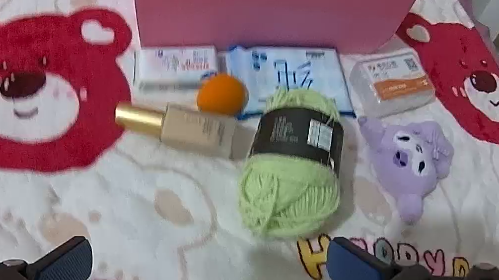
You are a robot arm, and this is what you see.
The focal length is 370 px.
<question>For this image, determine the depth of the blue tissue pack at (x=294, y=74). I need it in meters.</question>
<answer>I'd estimate 0.363 meters.</answer>
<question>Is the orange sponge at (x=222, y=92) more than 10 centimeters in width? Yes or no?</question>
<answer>No.</answer>
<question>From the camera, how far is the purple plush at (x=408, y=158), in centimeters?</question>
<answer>Close to 30.6 centimeters.</answer>
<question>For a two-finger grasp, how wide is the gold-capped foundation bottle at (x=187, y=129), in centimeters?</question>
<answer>About 3.6 centimeters, judging by the image.</answer>
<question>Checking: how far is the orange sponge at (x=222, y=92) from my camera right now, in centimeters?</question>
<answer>The depth is 32.5 centimeters.</answer>
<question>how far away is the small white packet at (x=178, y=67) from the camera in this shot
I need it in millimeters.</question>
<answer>The camera is 353 millimeters from the small white packet at (x=178, y=67).</answer>
